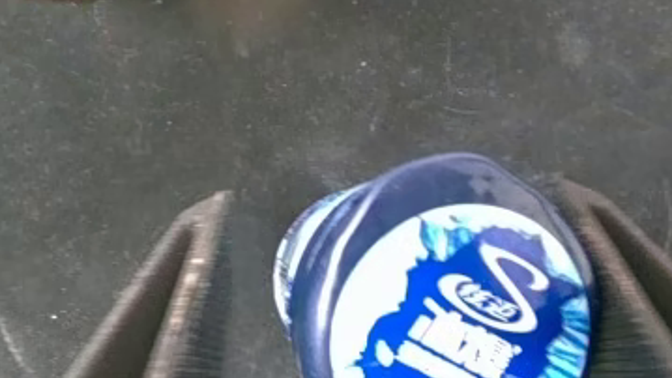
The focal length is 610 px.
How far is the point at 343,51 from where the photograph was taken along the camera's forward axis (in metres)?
0.17

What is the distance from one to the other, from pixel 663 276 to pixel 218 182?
0.11 m

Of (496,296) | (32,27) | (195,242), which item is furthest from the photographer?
(32,27)

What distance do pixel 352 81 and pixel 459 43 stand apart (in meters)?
0.03

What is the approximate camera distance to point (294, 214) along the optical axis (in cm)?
16.6

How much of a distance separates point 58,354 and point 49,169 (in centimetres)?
4.8

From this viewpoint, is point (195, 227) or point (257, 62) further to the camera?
point (257, 62)

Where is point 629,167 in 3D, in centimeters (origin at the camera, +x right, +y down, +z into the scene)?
(8.8, -0.6, 18.0)

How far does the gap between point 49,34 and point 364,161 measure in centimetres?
8.9

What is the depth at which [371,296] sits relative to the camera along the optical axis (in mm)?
83

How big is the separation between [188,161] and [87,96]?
0.101ft

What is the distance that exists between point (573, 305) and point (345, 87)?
10.0 centimetres

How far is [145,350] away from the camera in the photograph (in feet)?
0.30

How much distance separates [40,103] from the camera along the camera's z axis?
15.8 centimetres

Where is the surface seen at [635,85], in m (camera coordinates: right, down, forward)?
(0.090, -0.031, 0.183)

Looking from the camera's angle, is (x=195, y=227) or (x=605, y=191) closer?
(x=195, y=227)

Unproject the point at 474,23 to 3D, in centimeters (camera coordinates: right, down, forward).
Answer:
(4.0, -4.8, 17.8)

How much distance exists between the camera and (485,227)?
0.09m

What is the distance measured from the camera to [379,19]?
175mm

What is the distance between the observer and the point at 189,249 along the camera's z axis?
10.8cm

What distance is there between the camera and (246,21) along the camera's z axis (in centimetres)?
17.0

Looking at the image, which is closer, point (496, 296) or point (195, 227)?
point (496, 296)

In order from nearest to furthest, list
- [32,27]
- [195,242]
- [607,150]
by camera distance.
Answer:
[195,242] → [32,27] → [607,150]
